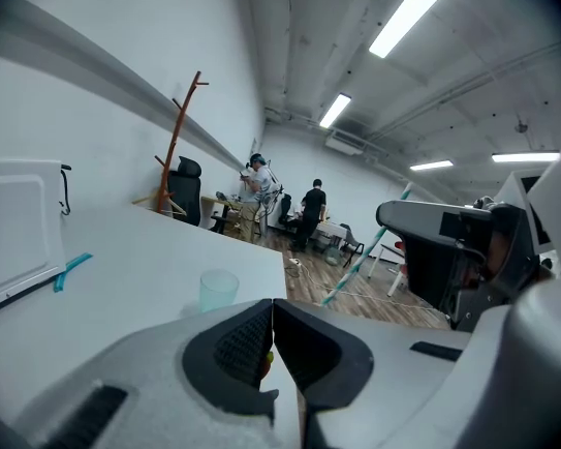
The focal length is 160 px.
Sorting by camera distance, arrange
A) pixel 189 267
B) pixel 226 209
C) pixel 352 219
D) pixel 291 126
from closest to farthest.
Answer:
pixel 189 267 → pixel 226 209 → pixel 291 126 → pixel 352 219

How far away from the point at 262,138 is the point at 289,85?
1.841 metres

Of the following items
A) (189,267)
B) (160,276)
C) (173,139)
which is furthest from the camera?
(173,139)

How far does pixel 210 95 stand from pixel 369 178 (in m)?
4.744

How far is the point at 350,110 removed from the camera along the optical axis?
288.0cm

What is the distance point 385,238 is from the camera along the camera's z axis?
4.769 m

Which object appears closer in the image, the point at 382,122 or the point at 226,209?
the point at 226,209

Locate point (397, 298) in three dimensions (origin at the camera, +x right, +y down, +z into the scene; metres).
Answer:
(2.139, 1.336, 2.350)

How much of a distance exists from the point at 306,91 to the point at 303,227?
2951 millimetres

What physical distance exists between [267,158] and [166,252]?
4.338m

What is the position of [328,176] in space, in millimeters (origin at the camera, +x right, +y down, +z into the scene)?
(1405, -1411, 4420)

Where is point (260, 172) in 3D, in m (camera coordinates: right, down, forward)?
(-0.264, -0.715, 2.058)

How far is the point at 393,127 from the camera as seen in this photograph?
2.742 m

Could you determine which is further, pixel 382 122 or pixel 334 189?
pixel 334 189

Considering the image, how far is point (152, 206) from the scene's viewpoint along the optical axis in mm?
1068

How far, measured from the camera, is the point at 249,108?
2342mm

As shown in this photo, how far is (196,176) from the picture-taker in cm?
142.4

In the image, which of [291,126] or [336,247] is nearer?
[336,247]

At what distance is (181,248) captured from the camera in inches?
20.42

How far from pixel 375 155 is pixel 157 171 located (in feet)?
15.921

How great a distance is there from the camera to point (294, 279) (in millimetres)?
2129

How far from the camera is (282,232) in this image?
457.2 cm

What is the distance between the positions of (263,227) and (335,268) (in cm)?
174.3
